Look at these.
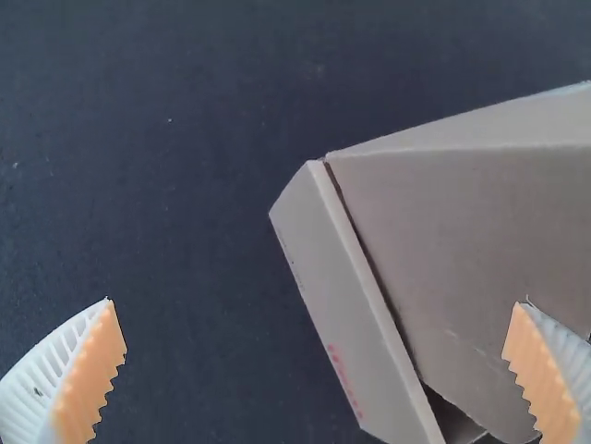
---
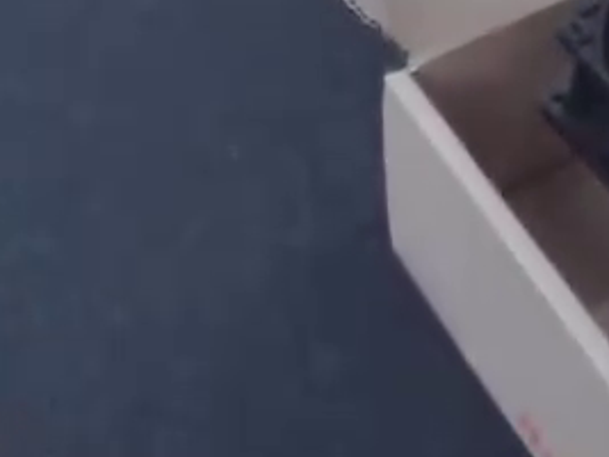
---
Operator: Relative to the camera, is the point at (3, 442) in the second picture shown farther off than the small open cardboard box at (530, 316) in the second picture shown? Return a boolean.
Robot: True
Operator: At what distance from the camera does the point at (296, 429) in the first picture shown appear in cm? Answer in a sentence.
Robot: Seen from the camera, the point at (296, 429) in the first picture shown lies at a depth of 24.4 centimeters.
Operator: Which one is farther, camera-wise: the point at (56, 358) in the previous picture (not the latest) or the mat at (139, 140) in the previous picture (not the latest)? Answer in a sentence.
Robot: Of the point at (56, 358) in the previous picture (not the latest) and the mat at (139, 140) in the previous picture (not the latest), the camera is farther from the mat at (139, 140) in the previous picture (not the latest).
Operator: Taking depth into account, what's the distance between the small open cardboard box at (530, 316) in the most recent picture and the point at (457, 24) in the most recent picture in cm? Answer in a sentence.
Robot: The Euclidean distance from the small open cardboard box at (530, 316) in the most recent picture to the point at (457, 24) in the most recent picture measures 7.4 centimeters.
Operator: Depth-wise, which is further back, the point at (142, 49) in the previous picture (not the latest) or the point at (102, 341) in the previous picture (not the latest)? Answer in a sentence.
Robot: Of the point at (142, 49) in the previous picture (not the latest) and the point at (102, 341) in the previous picture (not the latest), the more distant from the viewpoint is the point at (142, 49) in the previous picture (not the latest).
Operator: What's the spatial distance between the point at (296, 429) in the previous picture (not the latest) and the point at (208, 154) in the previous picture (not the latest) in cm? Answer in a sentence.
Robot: The point at (296, 429) in the previous picture (not the latest) and the point at (208, 154) in the previous picture (not the latest) sit about 15.1 centimeters from each other.
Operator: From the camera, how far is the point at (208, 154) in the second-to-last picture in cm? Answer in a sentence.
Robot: The z-distance from the camera to the point at (208, 154) in the second-to-last picture is 26.3 centimeters.
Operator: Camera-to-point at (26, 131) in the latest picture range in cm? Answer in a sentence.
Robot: Judging by eye, the point at (26, 131) in the latest picture is 42.9 centimeters from the camera.
